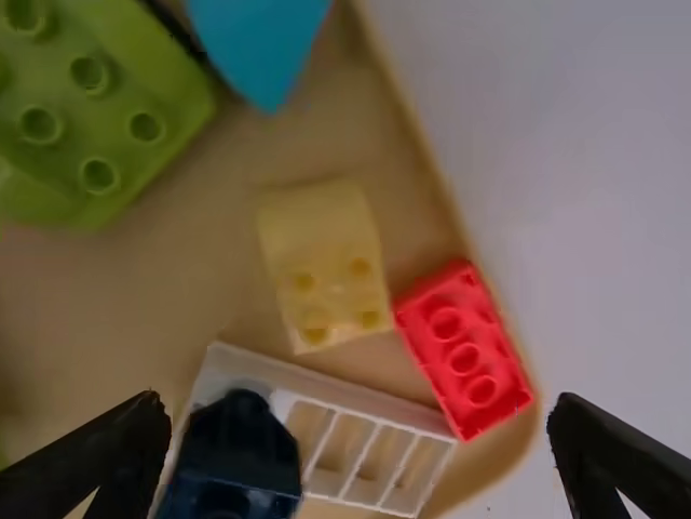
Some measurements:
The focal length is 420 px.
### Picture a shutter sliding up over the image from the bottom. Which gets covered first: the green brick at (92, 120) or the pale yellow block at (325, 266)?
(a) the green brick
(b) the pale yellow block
(b) the pale yellow block

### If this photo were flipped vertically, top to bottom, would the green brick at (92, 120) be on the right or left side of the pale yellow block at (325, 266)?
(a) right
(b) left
(b) left

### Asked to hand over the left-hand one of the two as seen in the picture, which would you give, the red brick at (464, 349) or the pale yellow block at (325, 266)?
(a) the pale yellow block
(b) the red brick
(a) the pale yellow block

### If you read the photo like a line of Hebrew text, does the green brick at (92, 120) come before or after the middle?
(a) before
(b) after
(b) after

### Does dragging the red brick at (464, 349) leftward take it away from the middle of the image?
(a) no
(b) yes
(a) no

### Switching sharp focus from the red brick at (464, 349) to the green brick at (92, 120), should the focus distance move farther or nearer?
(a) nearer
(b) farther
(a) nearer

